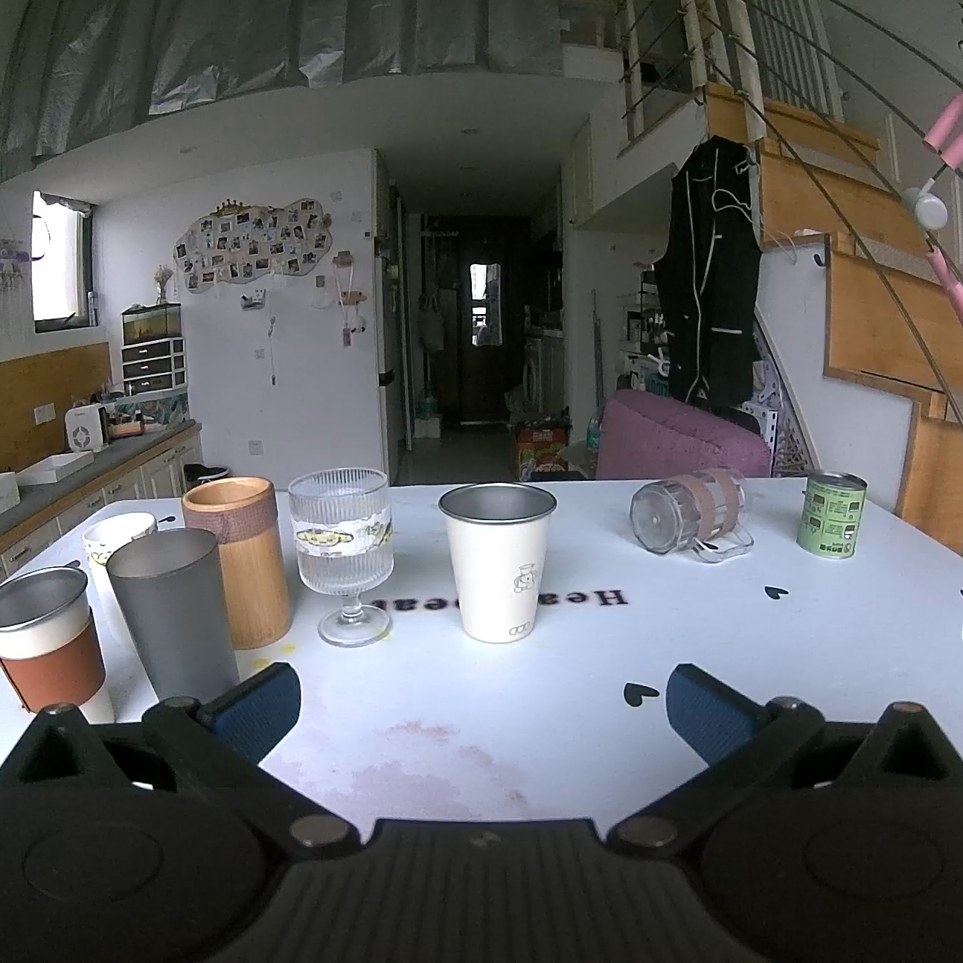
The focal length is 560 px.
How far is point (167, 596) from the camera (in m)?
0.267
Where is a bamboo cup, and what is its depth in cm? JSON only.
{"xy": [239, 561], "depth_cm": 36.1}
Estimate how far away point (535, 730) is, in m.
0.313
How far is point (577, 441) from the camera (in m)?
3.014
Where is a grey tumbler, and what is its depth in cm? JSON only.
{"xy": [172, 613], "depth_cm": 27.3}
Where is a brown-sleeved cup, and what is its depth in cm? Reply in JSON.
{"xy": [42, 635], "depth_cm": 23.0}
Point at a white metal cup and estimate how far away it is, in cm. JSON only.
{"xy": [498, 565], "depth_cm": 36.9}
